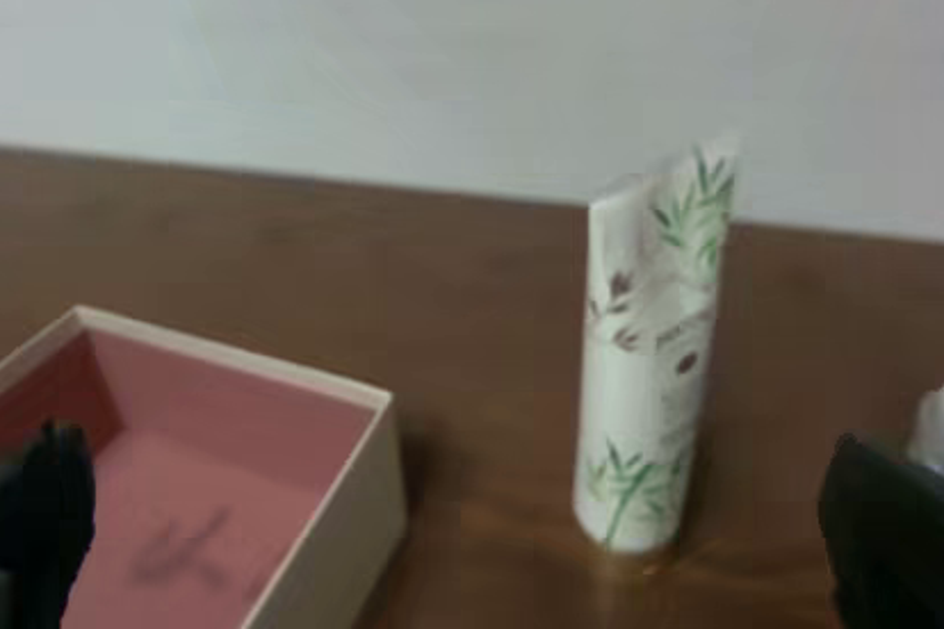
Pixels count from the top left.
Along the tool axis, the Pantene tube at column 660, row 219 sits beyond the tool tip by 16 cm.
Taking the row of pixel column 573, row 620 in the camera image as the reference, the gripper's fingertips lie above it.
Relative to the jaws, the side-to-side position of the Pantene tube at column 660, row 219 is 7 cm right.
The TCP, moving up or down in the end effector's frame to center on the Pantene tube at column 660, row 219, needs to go 4 cm down.
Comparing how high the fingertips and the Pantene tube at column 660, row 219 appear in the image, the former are lower.
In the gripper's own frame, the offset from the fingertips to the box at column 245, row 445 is 11 cm left, 20 cm down and 23 cm forward.
